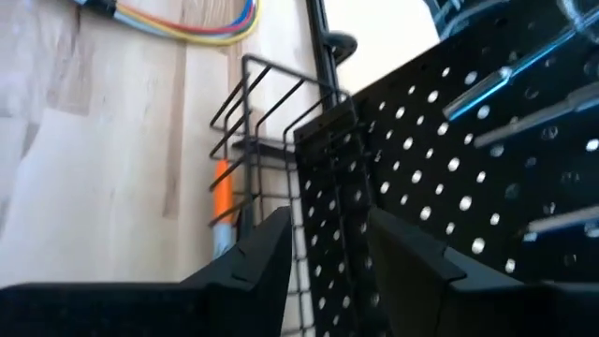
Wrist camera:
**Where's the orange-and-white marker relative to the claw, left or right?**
Left, I think.

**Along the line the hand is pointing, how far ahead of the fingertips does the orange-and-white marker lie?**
The orange-and-white marker: 10.8 cm.

